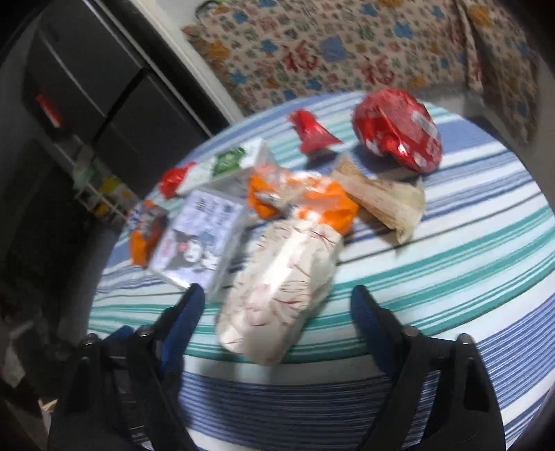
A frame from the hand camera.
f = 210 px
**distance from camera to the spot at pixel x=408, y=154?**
12.5 centimetres

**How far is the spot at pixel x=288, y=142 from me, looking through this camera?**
26.2 centimetres

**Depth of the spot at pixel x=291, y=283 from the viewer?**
10.0 centimetres

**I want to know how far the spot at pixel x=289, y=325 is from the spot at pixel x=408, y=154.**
13.9 centimetres

